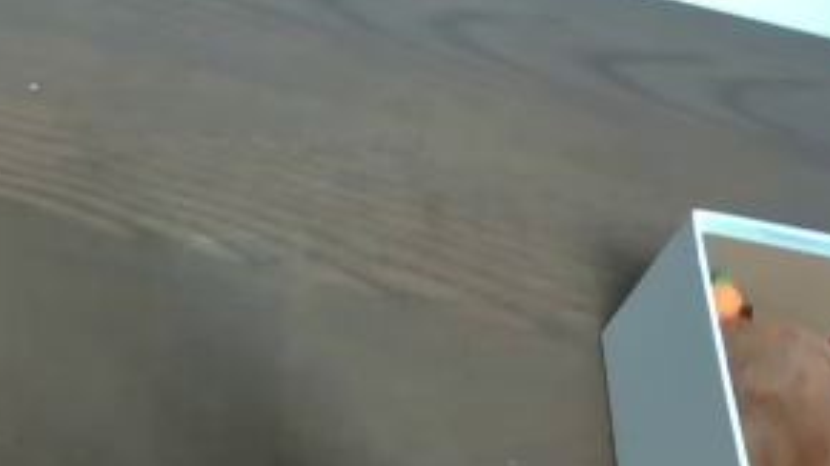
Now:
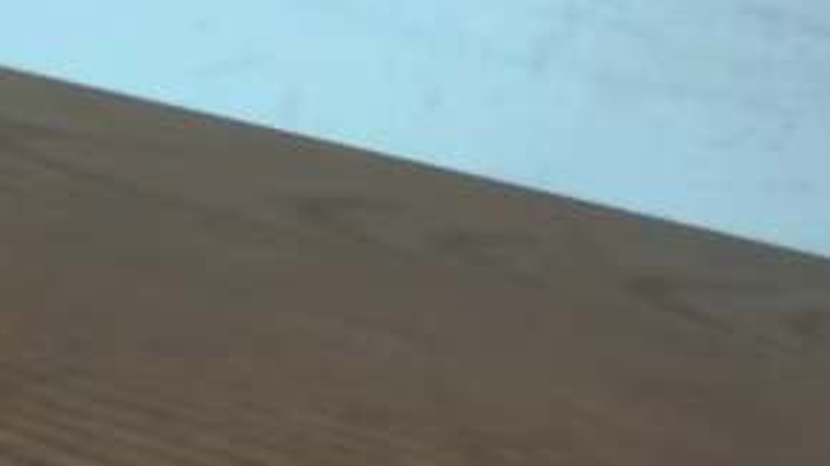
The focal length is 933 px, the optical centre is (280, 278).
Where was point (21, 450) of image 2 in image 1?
[115, 213]
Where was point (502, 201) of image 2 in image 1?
out of view
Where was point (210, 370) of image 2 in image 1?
[242, 148]
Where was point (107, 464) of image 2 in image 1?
[172, 222]
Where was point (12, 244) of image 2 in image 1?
[90, 44]
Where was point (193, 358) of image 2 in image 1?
[229, 139]
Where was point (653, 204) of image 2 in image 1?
out of view
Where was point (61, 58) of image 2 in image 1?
out of view
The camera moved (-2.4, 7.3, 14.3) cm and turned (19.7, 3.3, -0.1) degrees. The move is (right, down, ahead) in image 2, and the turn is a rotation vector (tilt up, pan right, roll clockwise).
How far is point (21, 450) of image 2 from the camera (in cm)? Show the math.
In image 1: (115, 213)
Lens distortion: small
Without the rotation = (115, 213) rotated by (-19.7, -3.3, 0.1) degrees = (51, 541)
Shift in y = 541 − 450 = 91 px
Pixels from centre = 541 − 278 = 263 px
Depth = (focal length × move down − pixels from centre × move ahead) / shift = (933 × 7.3 − 263 × 14.3) / 91 = (6810.9 − 3760.9) / 91 = 3050 / 91 = 33.5 cm
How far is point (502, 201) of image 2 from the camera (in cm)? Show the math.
In image 1: out of view, so can't triangulate
Depth ≈ 58.9 cm
